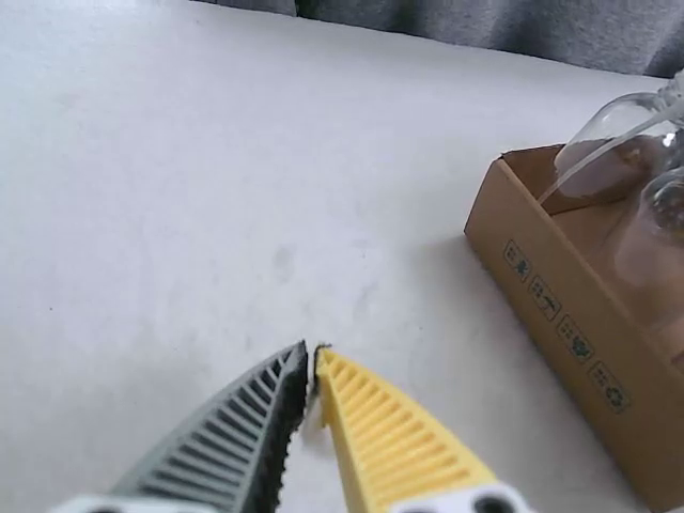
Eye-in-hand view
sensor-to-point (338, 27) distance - 0.425 m
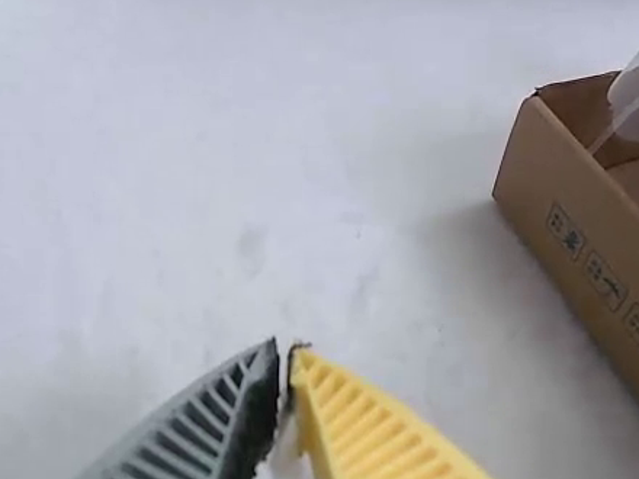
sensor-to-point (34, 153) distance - 0.282 m
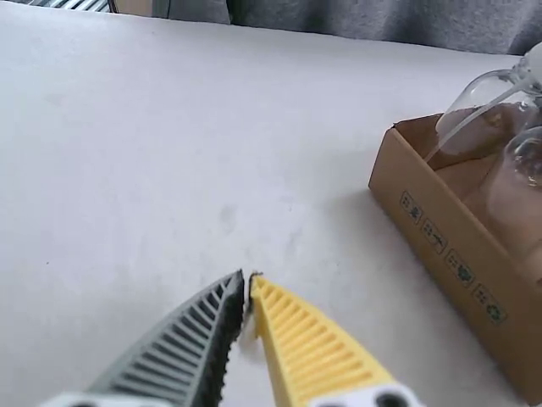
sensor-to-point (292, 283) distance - 0.245 m
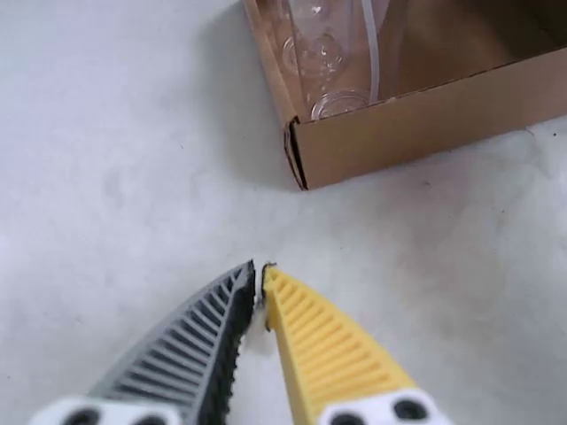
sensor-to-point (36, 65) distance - 0.271 m
